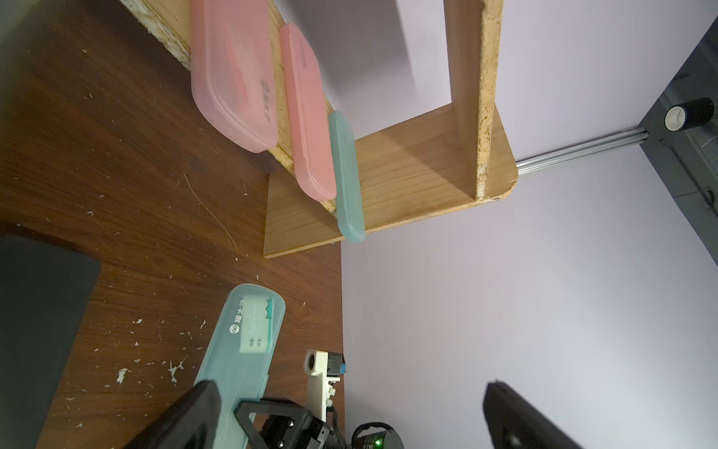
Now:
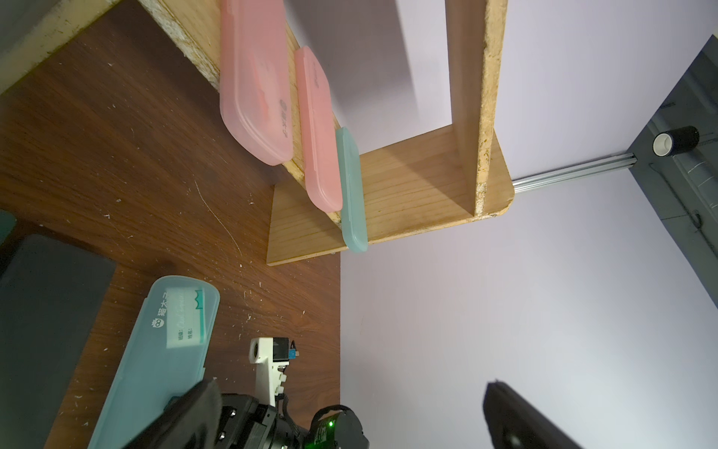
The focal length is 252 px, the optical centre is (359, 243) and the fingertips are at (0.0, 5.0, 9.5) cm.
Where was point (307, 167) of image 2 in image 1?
[295, 154]
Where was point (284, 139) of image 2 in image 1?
[267, 124]
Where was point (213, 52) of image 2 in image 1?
[181, 28]
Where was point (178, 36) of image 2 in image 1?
[138, 9]
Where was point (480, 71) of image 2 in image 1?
[478, 37]
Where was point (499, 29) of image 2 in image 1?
out of view
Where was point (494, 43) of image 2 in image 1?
[493, 3]
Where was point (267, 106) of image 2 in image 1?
[246, 87]
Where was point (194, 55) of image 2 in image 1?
[159, 31]
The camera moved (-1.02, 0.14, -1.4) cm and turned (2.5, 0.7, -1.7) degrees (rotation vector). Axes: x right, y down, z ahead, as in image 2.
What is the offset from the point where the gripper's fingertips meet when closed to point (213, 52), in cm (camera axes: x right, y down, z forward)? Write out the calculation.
In image 1: (181, 28)
Lens distortion: small
With the camera's turn undone = (181, 28) rotated by (-2.5, -0.7, 1.7) degrees = (189, 40)
Shift in x = 189 − 213 = -24 px
Pixels from centre = 189 − 359 = -170 px
Depth = (focal length × move right − pixels from centre × move ahead) ÷ shift = (252 × (-1.02) − (-170) × (-1.4)) ÷ (-24) = (-257.04 − 238) ÷ (-24) = -495.04 ÷ (-24) = 20.6 cm
Right of the camera ≈ -12.0 cm
Down from the camera ≈ -14.7 cm
Offset = (right, down, depth) − fingertips = (-12.0, -14.7, 20.6) − (0.0, 5.0, 9.5) = (-12.0, -19.7, 11.1) cm
Between the fingers? no
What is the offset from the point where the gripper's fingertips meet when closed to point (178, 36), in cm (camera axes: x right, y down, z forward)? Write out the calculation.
In image 1: (138, 9)
Lens distortion: small
With the camera's turn undone = (138, 9) rotated by (-2.5, -0.7, 1.7) degrees = (148, 20)
Shift in x = 148 − 178 = -30 px
Pixels from centre = 148 − 359 = -211 px
Depth = (focal length × move right − pixels from centre × move ahead) ÷ shift = (252 × (-1.02) − (-211) × (-1.4)) ÷ (-30) = (-257.04 − 295.4) ÷ (-30) = -552.44 ÷ (-30) = 18.4 cm
Right of the camera ≈ -13.2 cm
Down from the camera ≈ -14.2 cm
Offset = (right, down, depth) − fingertips = (-13.2, -14.2, 18.4) − (0.0, 5.0, 9.5) = (-13.2, -19.2, 8.9) cm
Between the fingers? no
